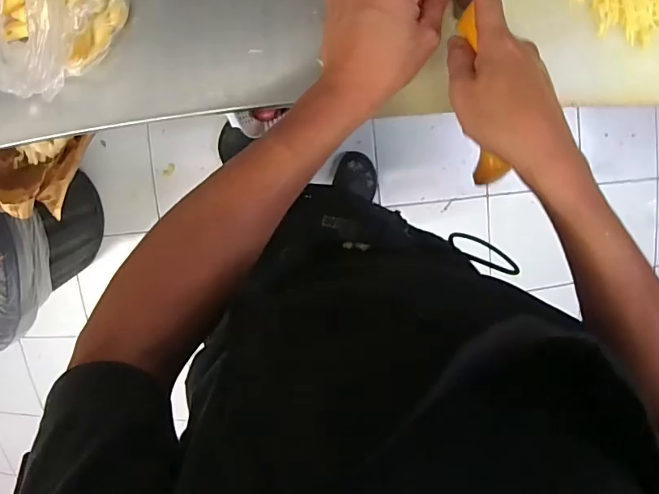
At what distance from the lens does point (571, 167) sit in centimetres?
29.3

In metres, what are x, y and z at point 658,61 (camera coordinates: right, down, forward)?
(0.319, -0.178, 0.383)

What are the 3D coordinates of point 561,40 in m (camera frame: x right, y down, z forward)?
(0.209, -0.186, 0.388)

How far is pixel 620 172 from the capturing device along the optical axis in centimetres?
130.9

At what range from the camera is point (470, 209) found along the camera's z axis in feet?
4.409

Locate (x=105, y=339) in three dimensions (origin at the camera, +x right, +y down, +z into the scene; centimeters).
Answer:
(-13.4, 5.7, 27.3)

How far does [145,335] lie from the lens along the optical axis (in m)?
0.270

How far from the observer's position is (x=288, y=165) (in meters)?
0.318

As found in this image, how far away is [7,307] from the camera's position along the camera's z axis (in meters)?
0.781

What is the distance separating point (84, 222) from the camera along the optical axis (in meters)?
1.187

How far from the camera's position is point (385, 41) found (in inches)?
12.35

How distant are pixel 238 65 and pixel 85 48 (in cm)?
14.1

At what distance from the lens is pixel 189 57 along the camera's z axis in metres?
0.410
